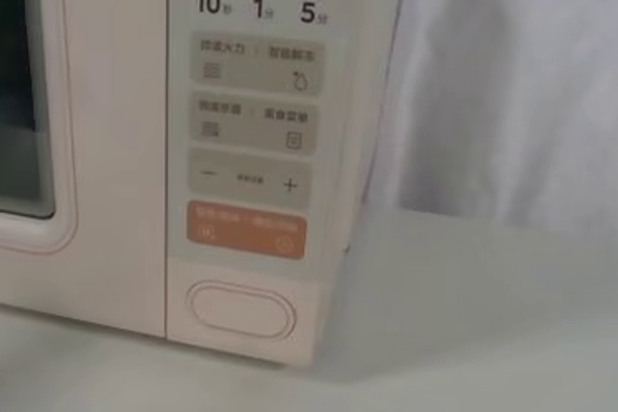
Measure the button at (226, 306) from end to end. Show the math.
Real size ≈ 5.7 cm
Endpoints: (186, 299), (294, 320)
Apparent size = √((294 − 186)² + (320 − 299)²) = 110 px
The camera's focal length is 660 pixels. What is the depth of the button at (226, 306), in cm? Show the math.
Distance from the camera = focal length × real size / apparent size = 660 × 5.7 / 110 = 34.2 cm
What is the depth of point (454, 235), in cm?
52.5
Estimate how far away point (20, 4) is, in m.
0.297
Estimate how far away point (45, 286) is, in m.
0.365
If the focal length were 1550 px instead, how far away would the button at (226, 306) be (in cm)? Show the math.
Distance from the camera = focal length × real size / apparent size = 1550 × 5.7 / 110 = 80.3 cm
